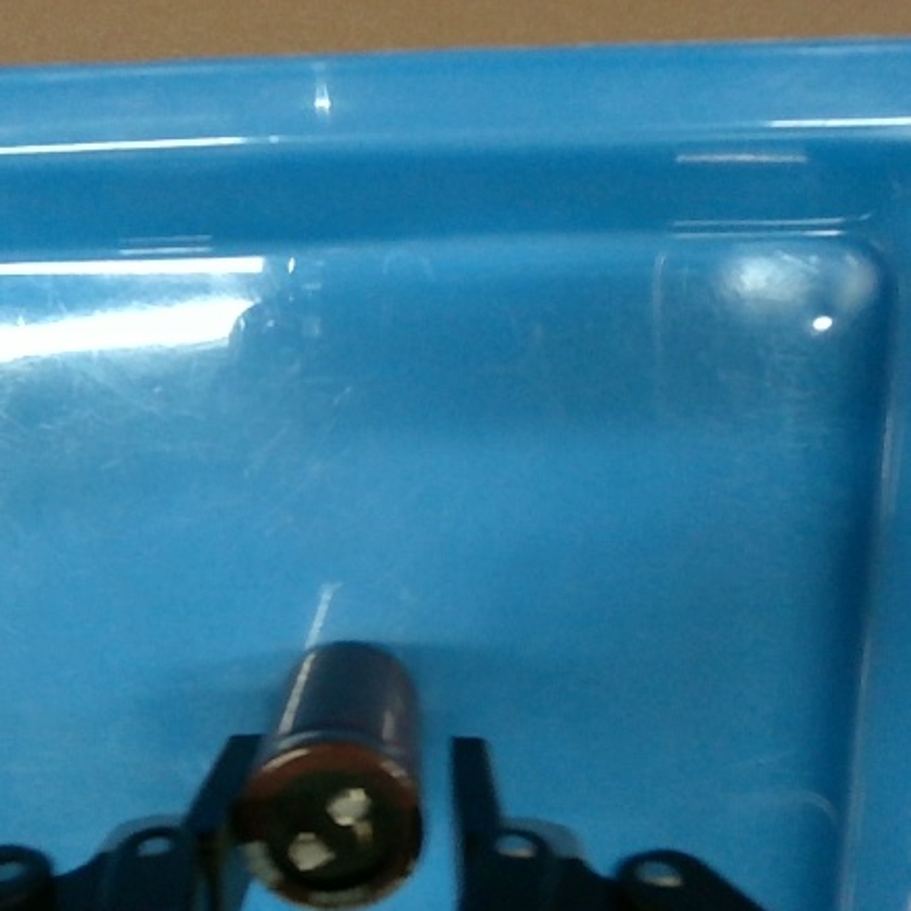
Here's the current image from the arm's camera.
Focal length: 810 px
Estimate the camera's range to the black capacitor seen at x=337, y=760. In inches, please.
It's roughly 4.8 inches from the lens.
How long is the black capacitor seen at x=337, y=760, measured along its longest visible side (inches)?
My estimate is 1.9 inches.
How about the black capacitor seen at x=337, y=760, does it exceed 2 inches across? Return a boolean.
false
